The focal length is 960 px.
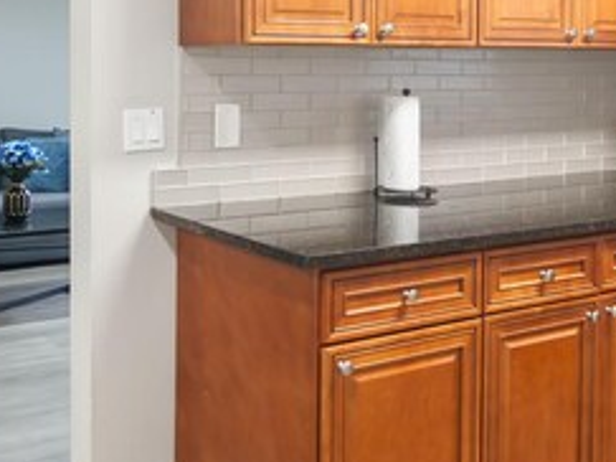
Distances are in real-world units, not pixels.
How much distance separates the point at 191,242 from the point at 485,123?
4.23ft

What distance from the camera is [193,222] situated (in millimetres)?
2476

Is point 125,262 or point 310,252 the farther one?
point 125,262

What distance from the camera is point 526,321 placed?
2498 mm

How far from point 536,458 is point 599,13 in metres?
1.39

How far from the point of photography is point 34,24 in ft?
23.8

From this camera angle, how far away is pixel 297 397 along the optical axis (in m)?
2.17

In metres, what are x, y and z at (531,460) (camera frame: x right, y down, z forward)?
(0.56, 0.57, 2.56)

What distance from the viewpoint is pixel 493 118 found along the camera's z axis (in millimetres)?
3410

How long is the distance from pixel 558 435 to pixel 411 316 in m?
0.63

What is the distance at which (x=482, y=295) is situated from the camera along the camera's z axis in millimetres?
2394

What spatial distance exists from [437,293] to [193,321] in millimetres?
689

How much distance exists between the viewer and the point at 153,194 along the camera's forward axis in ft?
8.60

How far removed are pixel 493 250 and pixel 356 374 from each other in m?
0.49

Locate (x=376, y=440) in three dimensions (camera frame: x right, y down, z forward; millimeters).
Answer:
(148, 467, 2242)

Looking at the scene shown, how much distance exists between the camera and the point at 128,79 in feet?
8.32

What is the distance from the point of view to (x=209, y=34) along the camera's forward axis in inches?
97.4

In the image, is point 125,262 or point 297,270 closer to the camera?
point 297,270

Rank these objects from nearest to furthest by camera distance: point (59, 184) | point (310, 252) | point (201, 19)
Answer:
point (310, 252) < point (201, 19) < point (59, 184)

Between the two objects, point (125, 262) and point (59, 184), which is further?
point (59, 184)

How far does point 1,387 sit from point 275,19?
231cm

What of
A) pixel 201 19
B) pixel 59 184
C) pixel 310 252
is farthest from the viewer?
pixel 59 184

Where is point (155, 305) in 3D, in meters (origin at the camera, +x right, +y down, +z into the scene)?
(-0.43, 0.21, 2.68)
